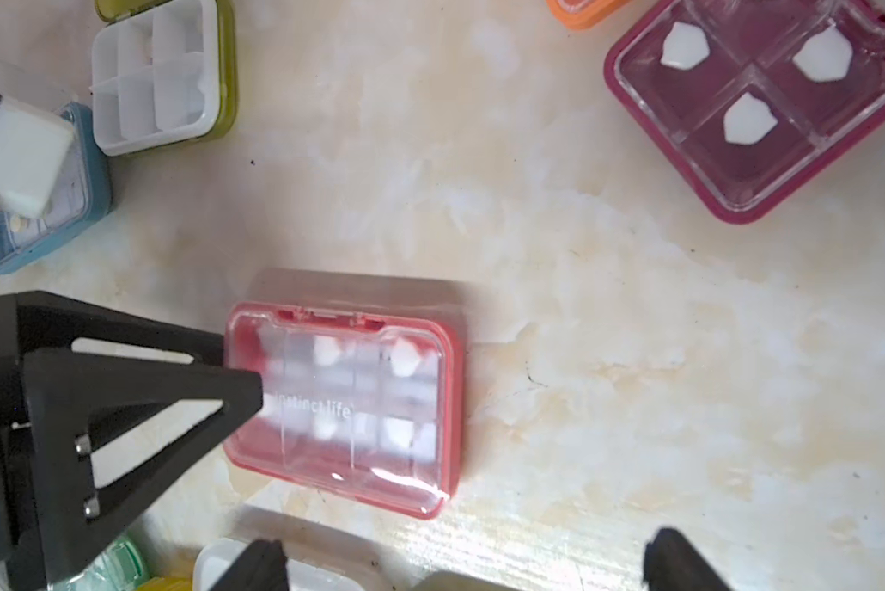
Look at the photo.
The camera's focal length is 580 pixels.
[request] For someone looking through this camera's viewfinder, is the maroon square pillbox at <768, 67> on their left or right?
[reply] right
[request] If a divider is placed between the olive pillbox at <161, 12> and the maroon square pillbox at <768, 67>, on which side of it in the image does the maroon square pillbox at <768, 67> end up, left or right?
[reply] right
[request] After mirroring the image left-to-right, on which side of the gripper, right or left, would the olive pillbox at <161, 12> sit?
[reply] right
